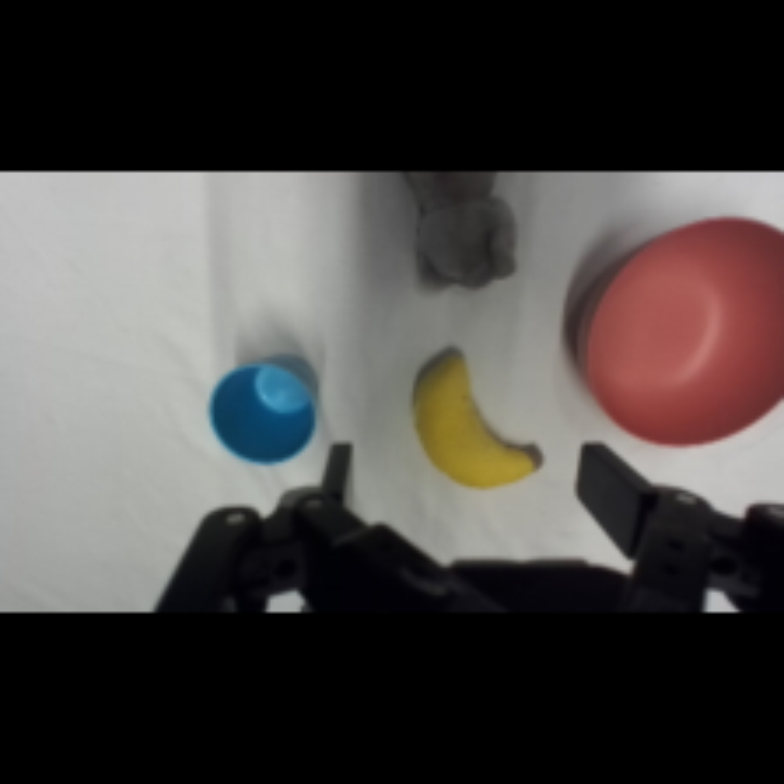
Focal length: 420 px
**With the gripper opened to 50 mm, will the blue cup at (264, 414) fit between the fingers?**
no

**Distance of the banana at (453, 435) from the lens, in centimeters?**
35.8 cm

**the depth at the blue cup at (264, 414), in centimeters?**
38.0 cm

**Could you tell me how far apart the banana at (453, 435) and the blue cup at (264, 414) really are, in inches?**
6.7 in

